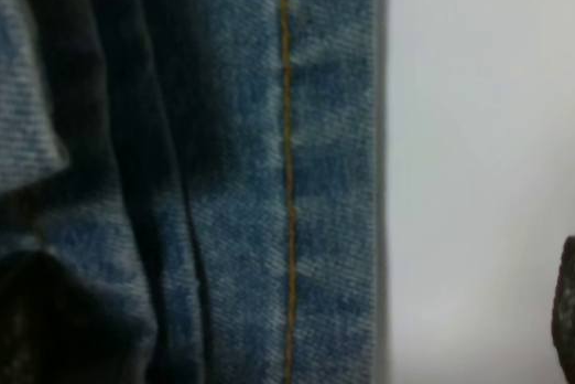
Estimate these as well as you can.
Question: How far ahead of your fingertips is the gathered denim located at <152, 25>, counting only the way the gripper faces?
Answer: 0.3in

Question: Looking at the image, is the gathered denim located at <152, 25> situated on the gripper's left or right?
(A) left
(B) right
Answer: (A) left

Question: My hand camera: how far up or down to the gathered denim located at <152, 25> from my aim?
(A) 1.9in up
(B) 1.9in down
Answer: (A) 1.9in up

